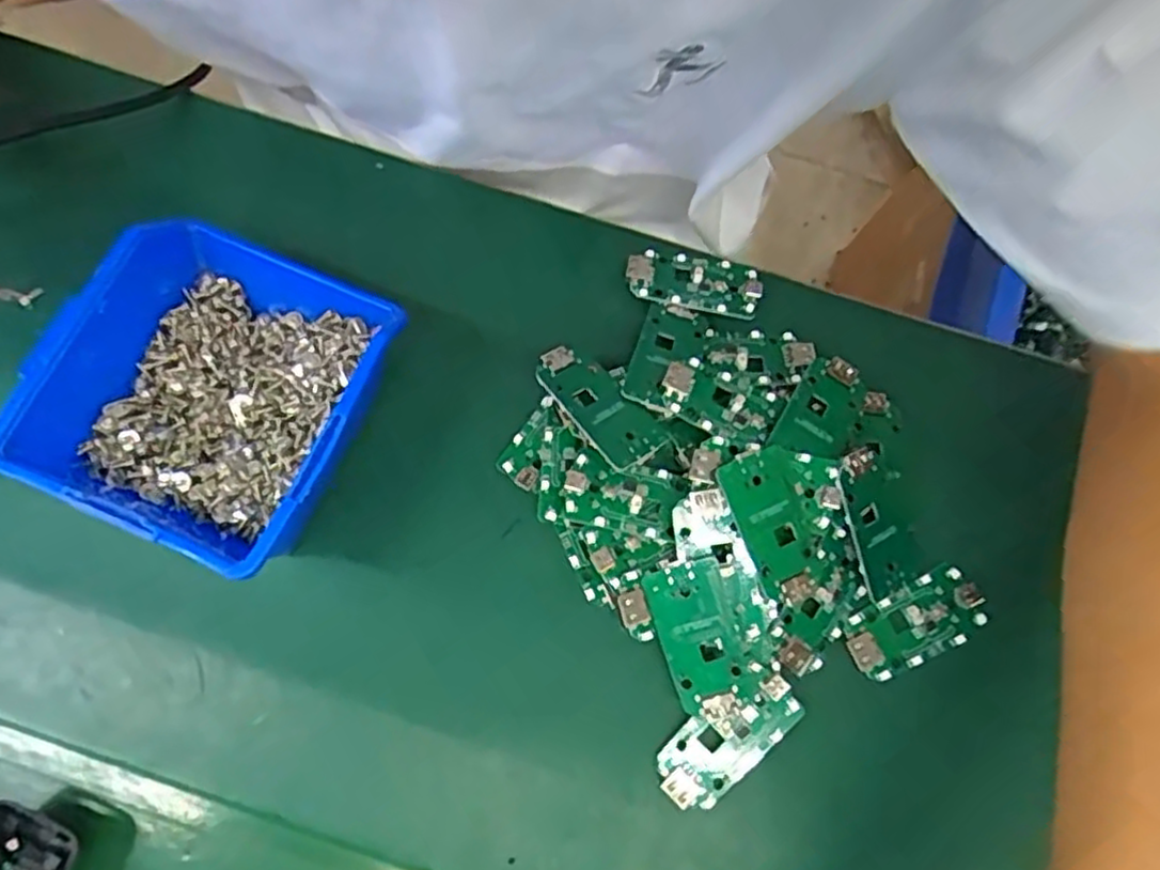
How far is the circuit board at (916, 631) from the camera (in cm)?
32.2
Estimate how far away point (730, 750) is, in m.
0.296
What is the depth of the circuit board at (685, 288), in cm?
35.7
